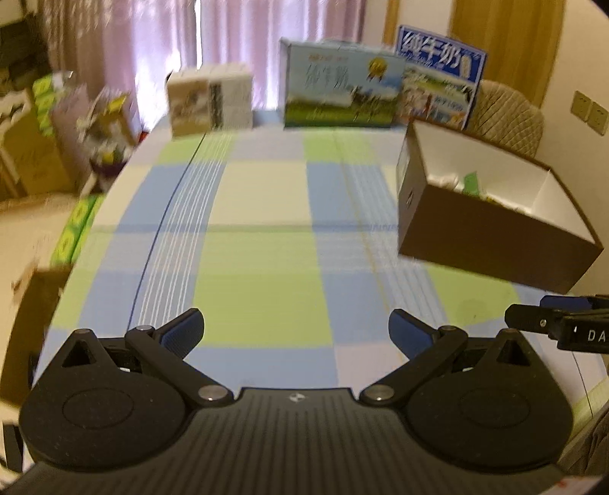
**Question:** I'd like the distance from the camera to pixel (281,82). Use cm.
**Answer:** ~56.8 centimetres

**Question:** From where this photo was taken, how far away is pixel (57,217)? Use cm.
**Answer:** ~75.6 centimetres

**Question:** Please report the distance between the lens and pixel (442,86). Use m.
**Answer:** ~0.563 metres

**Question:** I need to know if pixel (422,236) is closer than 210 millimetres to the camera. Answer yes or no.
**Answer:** no

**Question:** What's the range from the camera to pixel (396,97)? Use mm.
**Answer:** ~597 millimetres

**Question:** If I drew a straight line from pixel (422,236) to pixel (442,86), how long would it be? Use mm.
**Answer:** ~487 millimetres

